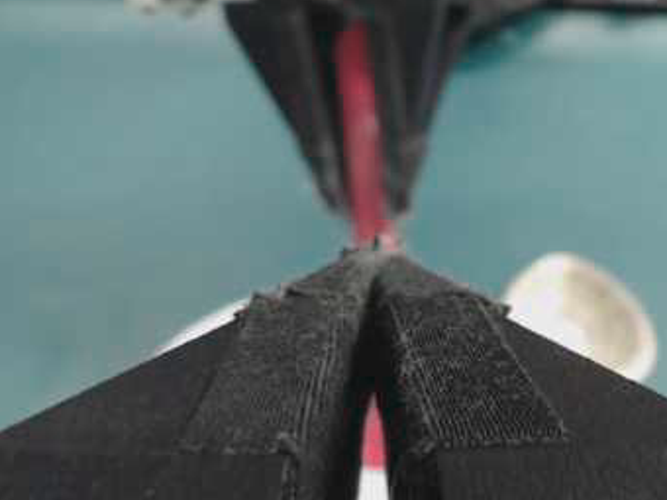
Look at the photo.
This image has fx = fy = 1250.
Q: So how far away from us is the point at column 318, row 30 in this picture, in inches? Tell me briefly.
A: Approximately 12.4 inches.
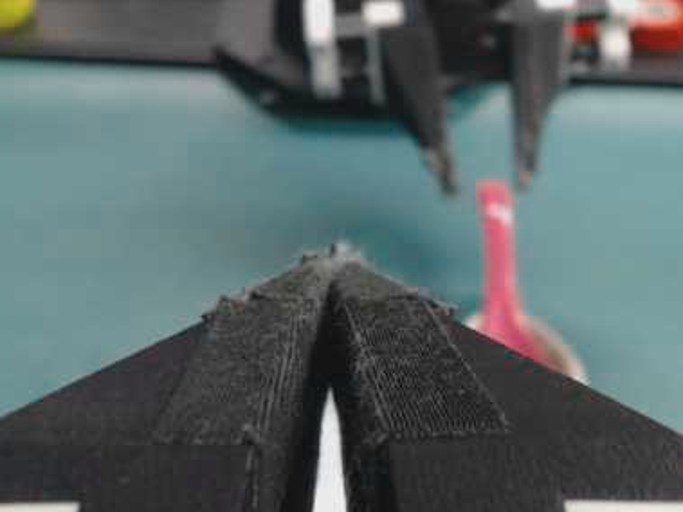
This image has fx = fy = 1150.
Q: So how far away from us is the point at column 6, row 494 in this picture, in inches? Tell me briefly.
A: Approximately 2.6 inches.
